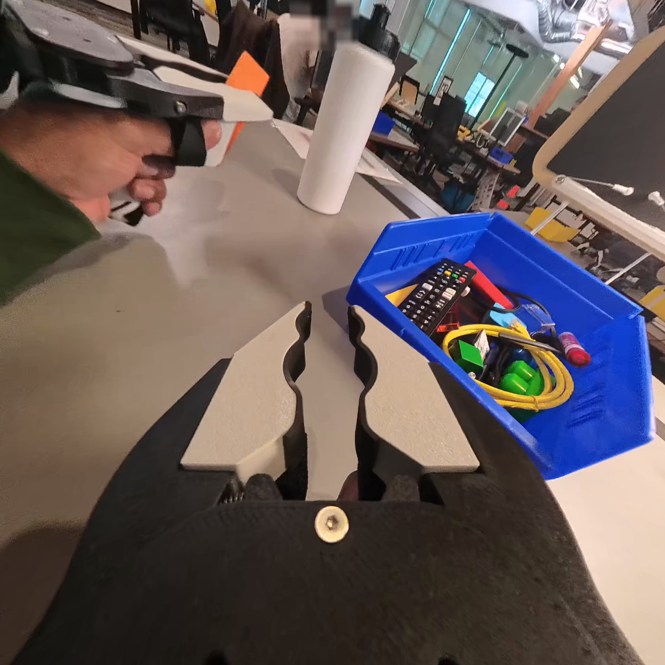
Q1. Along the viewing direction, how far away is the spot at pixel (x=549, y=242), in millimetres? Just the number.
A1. 1673

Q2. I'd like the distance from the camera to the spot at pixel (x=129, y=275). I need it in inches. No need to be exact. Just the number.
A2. 9

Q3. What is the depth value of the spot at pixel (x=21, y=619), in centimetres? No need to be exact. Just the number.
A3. 11

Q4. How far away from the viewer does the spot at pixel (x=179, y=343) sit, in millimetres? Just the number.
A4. 205

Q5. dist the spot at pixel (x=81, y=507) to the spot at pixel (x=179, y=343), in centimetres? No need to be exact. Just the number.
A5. 10

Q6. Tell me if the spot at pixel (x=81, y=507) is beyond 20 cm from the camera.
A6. No

